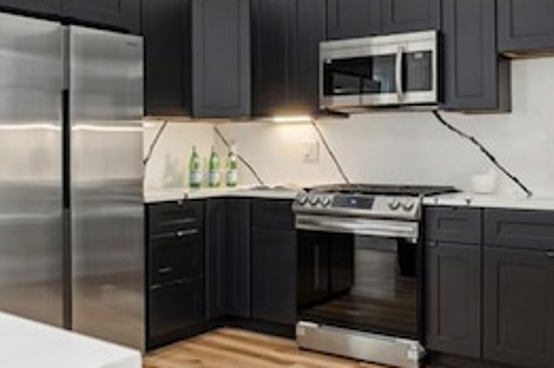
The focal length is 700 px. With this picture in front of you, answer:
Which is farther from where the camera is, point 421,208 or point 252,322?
point 252,322

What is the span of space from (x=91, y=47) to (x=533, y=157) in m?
2.52

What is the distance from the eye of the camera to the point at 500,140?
4.10 metres

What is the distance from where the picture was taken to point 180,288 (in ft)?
14.2

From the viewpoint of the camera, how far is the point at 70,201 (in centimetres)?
347

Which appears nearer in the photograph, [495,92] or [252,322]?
[495,92]

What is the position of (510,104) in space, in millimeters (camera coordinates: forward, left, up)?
(4032, -1359, 465)

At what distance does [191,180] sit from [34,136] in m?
1.85

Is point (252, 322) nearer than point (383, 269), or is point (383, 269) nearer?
point (383, 269)

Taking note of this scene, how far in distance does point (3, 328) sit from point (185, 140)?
405cm

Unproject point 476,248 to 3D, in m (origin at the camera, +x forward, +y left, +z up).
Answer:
(3.61, -1.03, -0.33)

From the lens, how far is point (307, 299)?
13.8ft

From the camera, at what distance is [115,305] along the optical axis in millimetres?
3732

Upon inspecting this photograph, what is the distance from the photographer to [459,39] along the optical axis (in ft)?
12.8

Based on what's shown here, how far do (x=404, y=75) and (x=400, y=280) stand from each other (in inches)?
46.2

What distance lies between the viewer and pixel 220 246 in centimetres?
457

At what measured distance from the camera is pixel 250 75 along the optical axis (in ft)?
15.3

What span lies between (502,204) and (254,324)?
1855 mm

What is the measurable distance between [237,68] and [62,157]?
1.61 m

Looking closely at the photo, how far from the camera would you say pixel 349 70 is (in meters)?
4.22

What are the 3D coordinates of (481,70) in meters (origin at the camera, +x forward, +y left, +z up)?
(3.83, -1.13, 0.63)
